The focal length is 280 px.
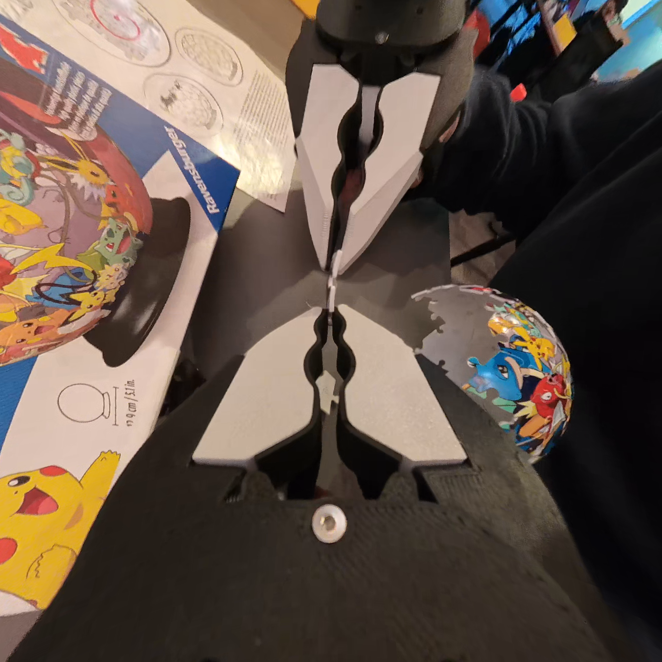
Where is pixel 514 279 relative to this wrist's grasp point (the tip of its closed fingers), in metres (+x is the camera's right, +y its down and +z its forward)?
(0.194, -0.044, 0.150)

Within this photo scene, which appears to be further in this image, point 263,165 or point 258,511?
point 263,165

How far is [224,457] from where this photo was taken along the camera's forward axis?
0.208 ft

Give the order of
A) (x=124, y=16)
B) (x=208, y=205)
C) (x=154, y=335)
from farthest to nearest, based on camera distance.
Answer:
(x=124, y=16)
(x=208, y=205)
(x=154, y=335)

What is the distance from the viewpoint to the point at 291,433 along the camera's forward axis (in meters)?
0.07

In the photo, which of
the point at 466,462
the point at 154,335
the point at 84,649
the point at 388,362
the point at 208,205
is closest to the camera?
the point at 84,649

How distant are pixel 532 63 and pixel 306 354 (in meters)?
4.05

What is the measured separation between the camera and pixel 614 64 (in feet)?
10.05

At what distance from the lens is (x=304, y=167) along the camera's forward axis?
0.13m

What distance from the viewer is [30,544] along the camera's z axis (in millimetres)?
80

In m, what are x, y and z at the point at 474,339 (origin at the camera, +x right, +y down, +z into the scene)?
(0.077, 0.004, 0.148)

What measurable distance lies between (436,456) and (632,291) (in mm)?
245

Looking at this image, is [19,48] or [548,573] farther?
[19,48]

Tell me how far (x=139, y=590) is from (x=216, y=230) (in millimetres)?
136

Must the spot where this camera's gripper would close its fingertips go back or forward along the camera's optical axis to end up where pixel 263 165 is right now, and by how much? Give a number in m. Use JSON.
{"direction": "forward", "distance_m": 0.087}

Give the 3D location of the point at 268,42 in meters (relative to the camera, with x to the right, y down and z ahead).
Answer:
(-0.061, -0.282, 0.272)

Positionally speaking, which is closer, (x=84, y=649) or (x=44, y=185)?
(x=84, y=649)

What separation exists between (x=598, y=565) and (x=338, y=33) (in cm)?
38.5

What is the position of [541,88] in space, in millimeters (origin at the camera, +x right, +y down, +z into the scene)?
(1696, -1948, 2234)

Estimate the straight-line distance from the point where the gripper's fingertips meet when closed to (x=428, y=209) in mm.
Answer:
307

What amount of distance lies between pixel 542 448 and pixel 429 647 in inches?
5.72

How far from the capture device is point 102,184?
0.11 metres

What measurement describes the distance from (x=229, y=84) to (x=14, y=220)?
0.21 m

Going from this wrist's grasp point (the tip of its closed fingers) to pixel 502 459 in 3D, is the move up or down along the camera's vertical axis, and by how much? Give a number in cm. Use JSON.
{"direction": "down", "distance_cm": 4.0}

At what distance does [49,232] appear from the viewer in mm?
101

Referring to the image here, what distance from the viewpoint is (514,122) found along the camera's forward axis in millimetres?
267

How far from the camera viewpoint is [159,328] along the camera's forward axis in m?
0.11
